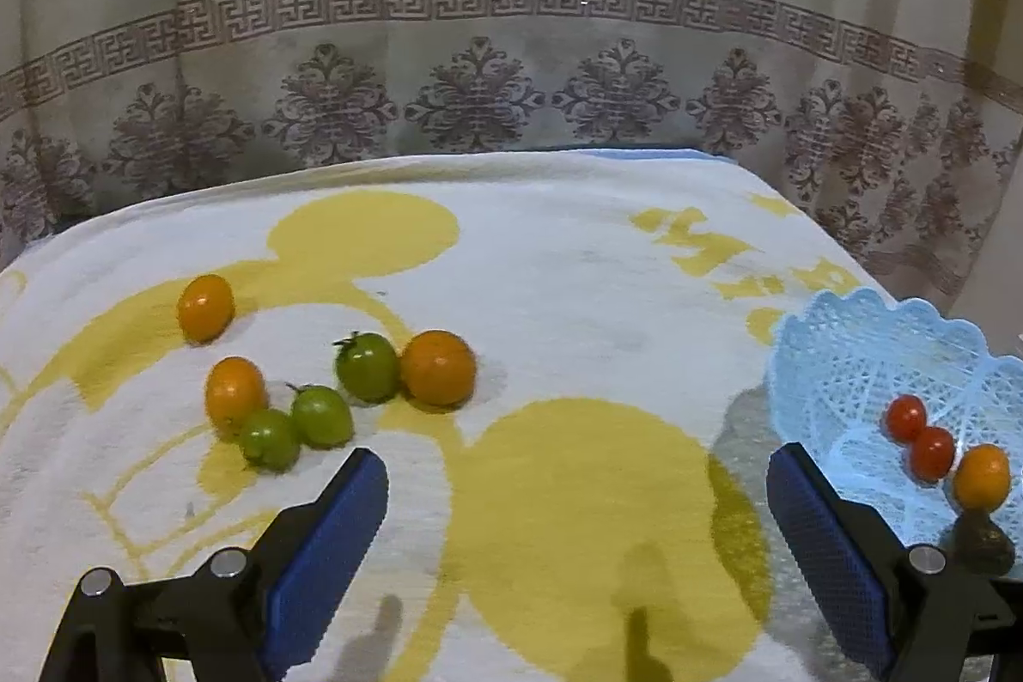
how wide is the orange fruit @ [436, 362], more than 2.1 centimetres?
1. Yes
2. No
1
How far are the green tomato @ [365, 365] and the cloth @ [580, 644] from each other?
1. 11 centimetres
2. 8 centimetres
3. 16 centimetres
3
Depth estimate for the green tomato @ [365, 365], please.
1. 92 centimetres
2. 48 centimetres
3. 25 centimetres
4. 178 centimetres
3
